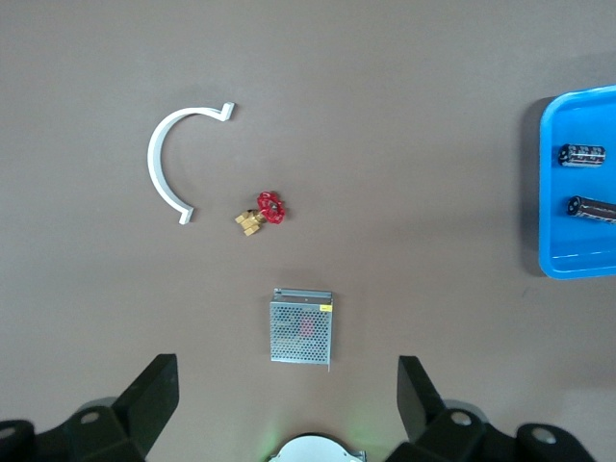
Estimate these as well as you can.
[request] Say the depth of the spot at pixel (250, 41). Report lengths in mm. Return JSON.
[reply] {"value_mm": 524}
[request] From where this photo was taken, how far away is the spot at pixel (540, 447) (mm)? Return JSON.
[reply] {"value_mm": 91}
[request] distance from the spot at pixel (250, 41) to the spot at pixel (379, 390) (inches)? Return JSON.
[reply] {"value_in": 23.8}
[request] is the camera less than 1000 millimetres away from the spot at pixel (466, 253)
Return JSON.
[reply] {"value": true}
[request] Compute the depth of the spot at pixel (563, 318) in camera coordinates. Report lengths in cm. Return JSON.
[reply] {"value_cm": 59.6}
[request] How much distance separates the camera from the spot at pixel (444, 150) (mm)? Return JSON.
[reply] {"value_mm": 542}
